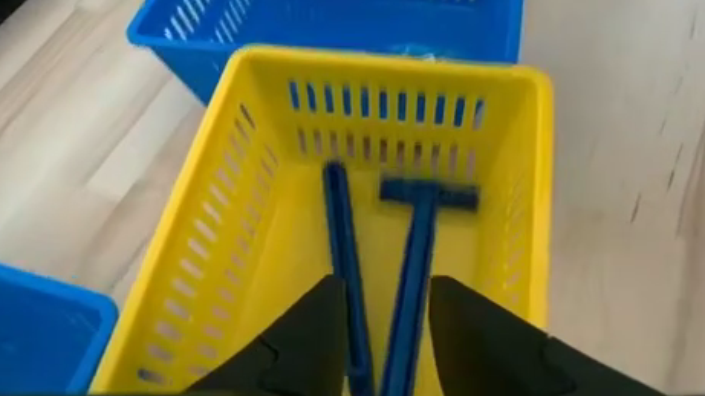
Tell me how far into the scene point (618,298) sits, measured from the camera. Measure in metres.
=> 0.184 m
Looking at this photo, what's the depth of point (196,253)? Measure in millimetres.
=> 163 mm
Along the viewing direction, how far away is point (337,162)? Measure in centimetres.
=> 21.5 cm
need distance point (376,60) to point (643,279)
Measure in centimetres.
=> 12.9 cm
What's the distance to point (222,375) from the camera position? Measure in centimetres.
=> 6.3 cm
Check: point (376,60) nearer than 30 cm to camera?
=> Yes
